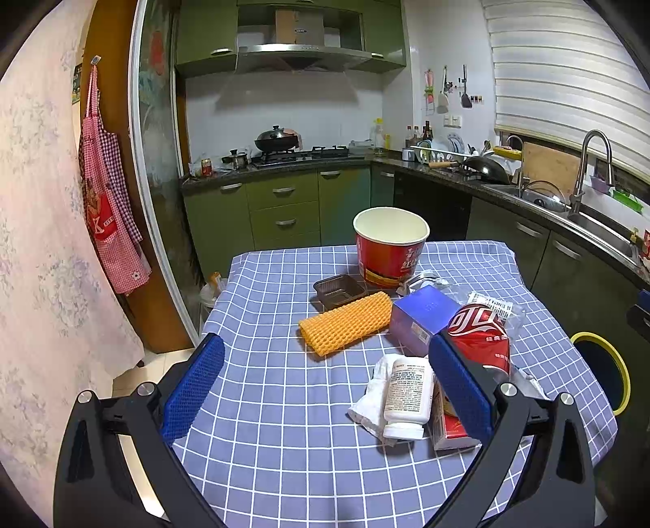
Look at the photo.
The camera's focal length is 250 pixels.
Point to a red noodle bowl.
(391, 247)
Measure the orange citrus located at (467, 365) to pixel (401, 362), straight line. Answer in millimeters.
not in view
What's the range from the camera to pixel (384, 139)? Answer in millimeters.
2063
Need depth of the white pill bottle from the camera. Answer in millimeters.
201
